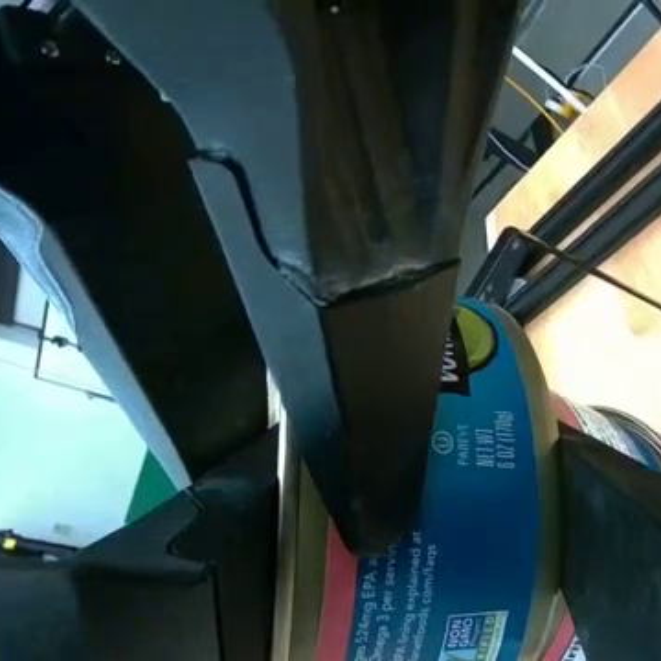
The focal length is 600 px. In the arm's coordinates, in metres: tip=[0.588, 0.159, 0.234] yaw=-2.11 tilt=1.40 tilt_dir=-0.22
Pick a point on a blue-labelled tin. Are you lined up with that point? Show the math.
Blue-labelled tin: pixel (489, 480)
Where the gripper would land if it went straight down: (429, 440)
Gap right in the picture ≈ 0.014 m
Gap up in the picture ≈ -0.017 m
Picture right, in the arm's axes = (cos(yaw), sin(yaw)) = (cos(-2.11), sin(-2.11)) = (-0.513, -0.858)
Picture up, in the arm's axes = (-sin(yaw), cos(yaw)) = (0.858, -0.513)
Move = gap right × picture right + gap up × picture up = 0.014 × (-0.513, -0.858) + (-0.017) × (0.858, -0.513) = (-0.022, -0.003) m
Goal = tip + move = (0.588, 0.159) + (-0.022, -0.003) = (0.566, 0.156) m
Distance to move = √((-0.022)² + (-0.003)²) = 0.022 m
Lined up (within 0.02 m)? 0.022 ≥ 0.02, so no
